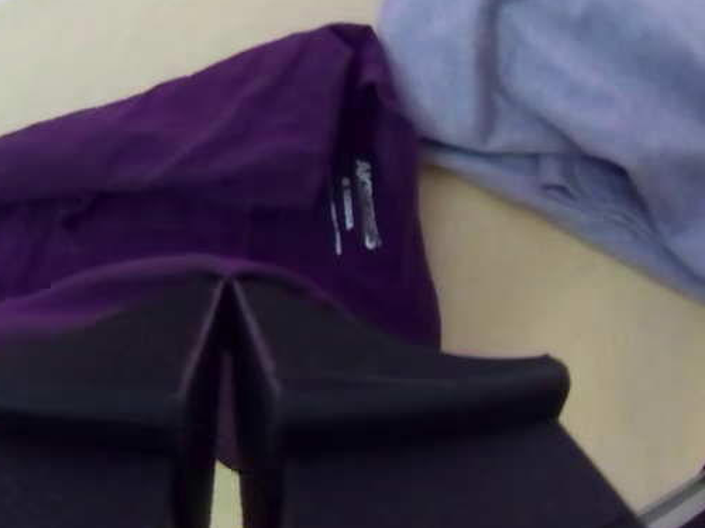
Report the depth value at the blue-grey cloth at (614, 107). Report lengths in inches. 7.5
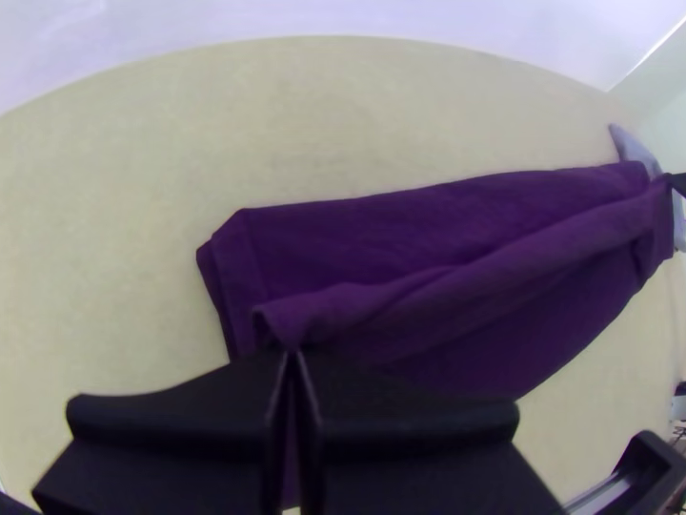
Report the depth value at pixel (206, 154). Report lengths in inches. 7.9
